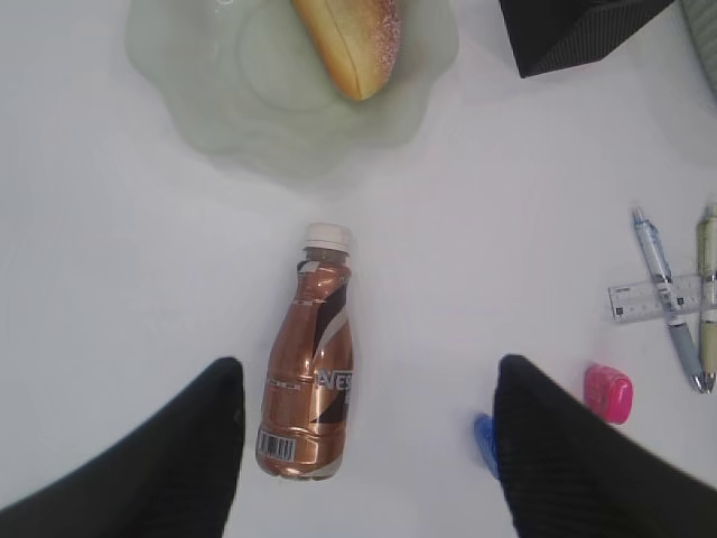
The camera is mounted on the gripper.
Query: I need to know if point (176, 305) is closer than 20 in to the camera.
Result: Yes.
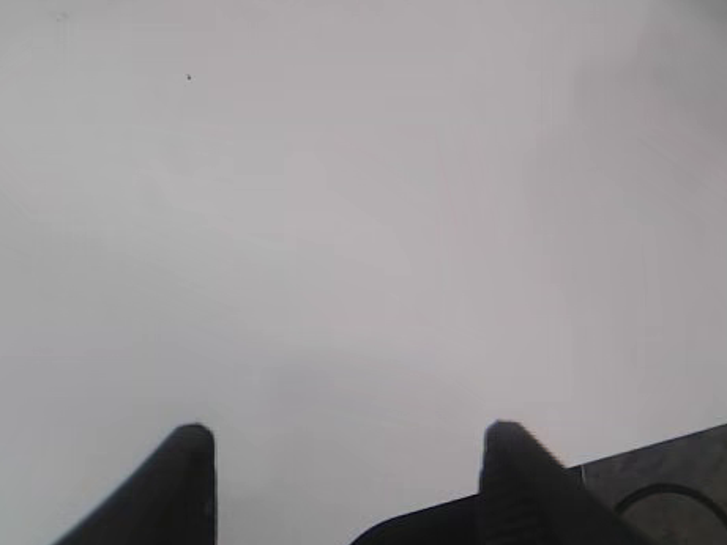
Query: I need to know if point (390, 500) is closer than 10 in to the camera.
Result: No.
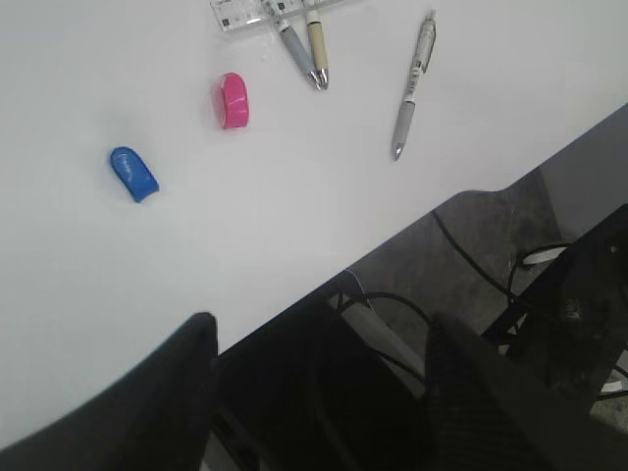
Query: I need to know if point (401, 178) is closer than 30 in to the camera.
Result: Yes.
